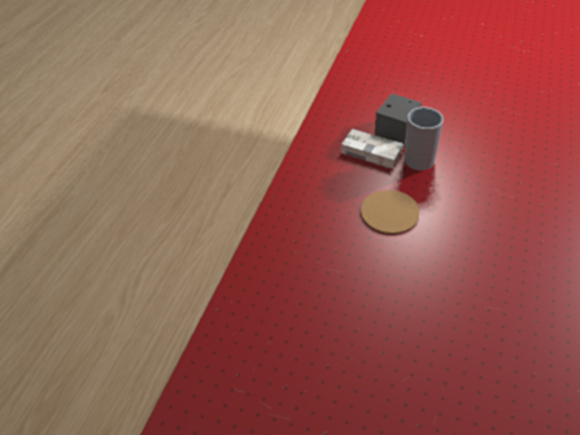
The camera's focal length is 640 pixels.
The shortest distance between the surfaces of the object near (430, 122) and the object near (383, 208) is 6.3 centimetres.
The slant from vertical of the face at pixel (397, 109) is 89 degrees.
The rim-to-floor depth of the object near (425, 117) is 8.1 centimetres.
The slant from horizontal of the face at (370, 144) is 1 degree.
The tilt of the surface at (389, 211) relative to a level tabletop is 0 degrees.
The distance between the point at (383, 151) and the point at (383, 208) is 11.3 centimetres.
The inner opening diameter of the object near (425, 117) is 5.0 centimetres.
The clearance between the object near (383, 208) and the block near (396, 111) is 10.9 centimetres.
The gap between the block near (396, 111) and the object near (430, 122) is 1.1 centimetres.
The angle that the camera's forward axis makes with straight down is 44 degrees.
